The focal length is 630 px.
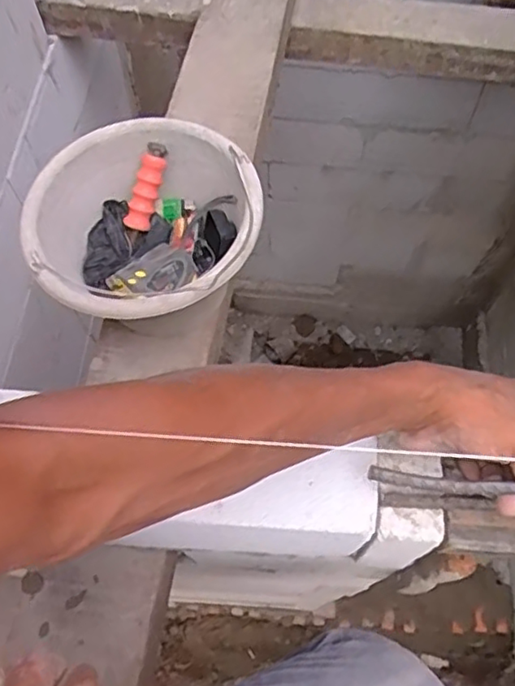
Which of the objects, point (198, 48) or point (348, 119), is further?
point (348, 119)

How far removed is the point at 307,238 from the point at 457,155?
0.67 meters

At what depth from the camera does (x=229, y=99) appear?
94.7 centimetres

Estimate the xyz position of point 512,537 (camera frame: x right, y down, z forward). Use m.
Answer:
(0.199, 0.151, 0.486)

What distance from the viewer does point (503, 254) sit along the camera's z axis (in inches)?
93.31

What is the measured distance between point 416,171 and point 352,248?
47.4 cm

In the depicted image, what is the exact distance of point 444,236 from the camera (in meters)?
2.35

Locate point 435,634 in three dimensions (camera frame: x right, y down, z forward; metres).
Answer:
(0.618, 1.010, 2.166)

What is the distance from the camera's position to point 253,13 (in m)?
1.06

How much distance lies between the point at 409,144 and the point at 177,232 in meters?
1.40

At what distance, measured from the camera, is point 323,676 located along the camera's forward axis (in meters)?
0.46

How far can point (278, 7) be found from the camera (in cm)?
108.4

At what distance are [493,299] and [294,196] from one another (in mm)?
993

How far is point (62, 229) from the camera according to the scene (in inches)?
28.66

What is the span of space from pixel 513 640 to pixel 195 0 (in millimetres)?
2168

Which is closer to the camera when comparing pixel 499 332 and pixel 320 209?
pixel 320 209

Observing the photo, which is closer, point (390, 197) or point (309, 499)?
point (309, 499)

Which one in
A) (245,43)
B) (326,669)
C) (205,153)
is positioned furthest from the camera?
(245,43)

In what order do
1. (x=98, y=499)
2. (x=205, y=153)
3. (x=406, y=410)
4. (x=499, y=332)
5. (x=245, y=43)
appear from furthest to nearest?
1. (x=499, y=332)
2. (x=245, y=43)
3. (x=205, y=153)
4. (x=406, y=410)
5. (x=98, y=499)

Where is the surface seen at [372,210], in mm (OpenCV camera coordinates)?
(419, -482, 2268)

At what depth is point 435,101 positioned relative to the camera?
178.9 centimetres

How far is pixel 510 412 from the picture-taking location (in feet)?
1.35

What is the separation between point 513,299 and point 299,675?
2122 mm
